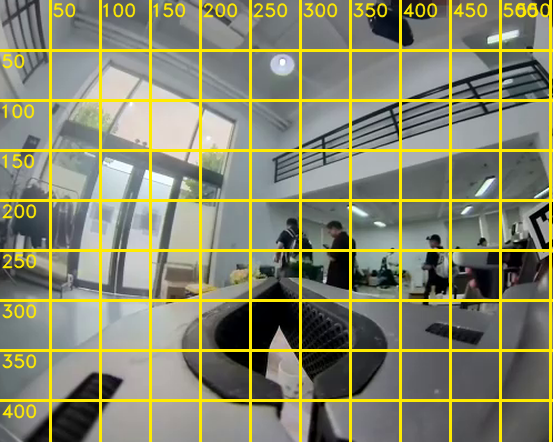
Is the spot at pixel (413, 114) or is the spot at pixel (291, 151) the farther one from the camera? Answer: spot at pixel (291, 151)
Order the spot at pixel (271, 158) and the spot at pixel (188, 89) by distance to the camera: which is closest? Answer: spot at pixel (188, 89)
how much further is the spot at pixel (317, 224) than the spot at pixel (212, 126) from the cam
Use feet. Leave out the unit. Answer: 7.3
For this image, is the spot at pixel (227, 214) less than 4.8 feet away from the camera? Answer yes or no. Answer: No
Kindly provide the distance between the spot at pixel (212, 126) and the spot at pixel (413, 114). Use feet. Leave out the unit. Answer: 13.7
